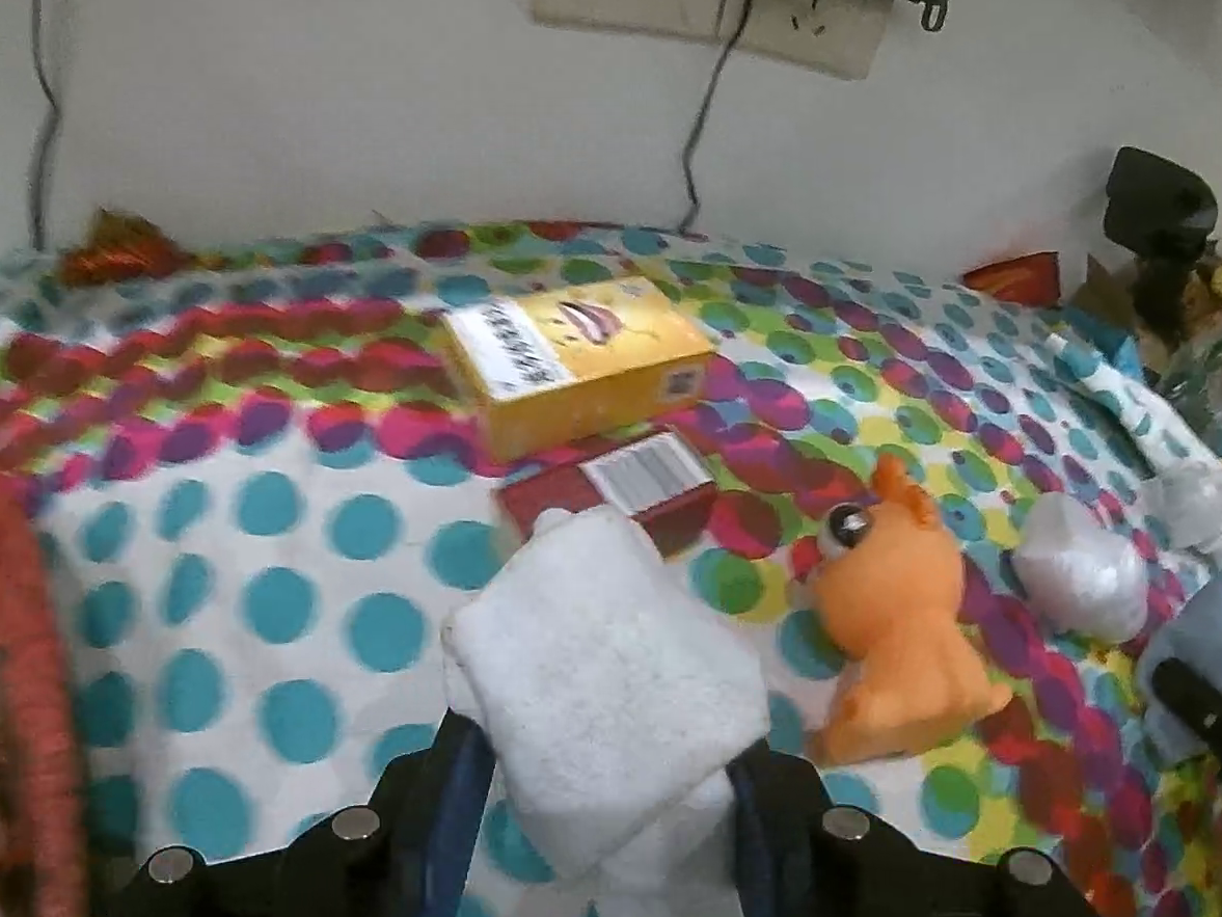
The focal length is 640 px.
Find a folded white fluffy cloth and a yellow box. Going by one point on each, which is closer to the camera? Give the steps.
Folded white fluffy cloth: at (605, 676), depth ≈ 9.3 cm
Yellow box: at (579, 365), depth ≈ 20.5 cm
Depths: 9.3 < 20.5
Answer: folded white fluffy cloth
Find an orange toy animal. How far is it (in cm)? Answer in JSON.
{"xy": [901, 624], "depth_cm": 14.7}
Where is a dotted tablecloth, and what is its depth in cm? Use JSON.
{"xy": [315, 624], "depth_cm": 17.2}
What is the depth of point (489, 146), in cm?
27.3
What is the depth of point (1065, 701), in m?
0.19
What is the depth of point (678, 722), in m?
0.09
